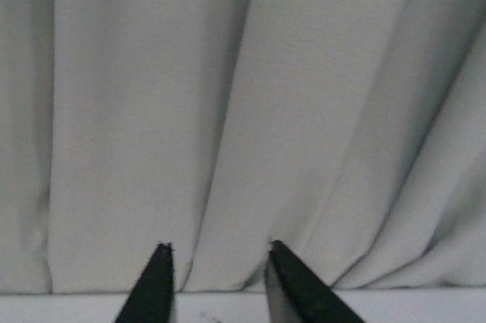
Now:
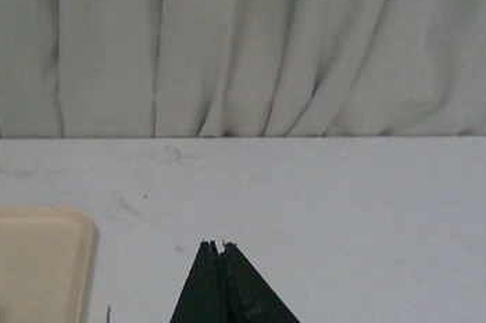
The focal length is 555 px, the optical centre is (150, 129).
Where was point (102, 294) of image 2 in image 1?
out of view
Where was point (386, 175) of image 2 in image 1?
out of view
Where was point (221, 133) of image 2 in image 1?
hidden
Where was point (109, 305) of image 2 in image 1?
out of view
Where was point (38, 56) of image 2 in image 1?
[17, 206]
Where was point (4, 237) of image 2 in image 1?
out of view
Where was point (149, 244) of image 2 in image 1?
out of view
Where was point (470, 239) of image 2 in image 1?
out of view
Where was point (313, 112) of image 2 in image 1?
[418, 271]
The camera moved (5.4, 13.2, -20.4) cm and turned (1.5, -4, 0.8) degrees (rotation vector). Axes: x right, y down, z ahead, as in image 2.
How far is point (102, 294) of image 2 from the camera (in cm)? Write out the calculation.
Match in image 1: out of view, so can't triangulate
Depth by eye ~ 43.4 cm
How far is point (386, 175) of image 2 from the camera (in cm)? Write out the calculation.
Match in image 1: out of view, so can't triangulate
Depth by eye ~ 57.3 cm
